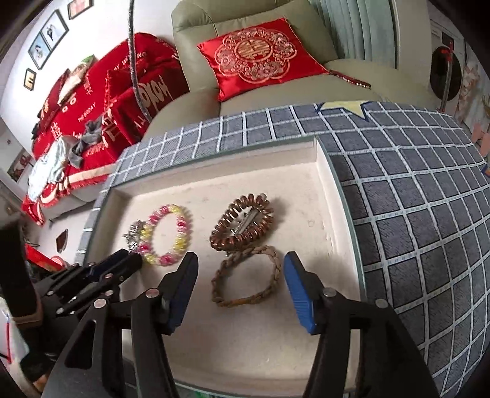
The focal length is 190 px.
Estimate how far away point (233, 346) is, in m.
0.119
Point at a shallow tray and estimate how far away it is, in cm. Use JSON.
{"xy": [257, 350], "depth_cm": 11.3}
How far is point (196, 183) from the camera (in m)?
0.223
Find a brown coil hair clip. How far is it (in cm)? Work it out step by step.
Pixel: (249, 231)
Opposite edges: (210, 242), (268, 205)
Apparent size = sqrt((268 - 210)^2 + (242 - 205)^2) = 69 px
True size: about 6.0 cm
Depth = focal length * true size / apparent size = 190 * 6.0 / 69 = 16.5 cm
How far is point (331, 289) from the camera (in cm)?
7.6
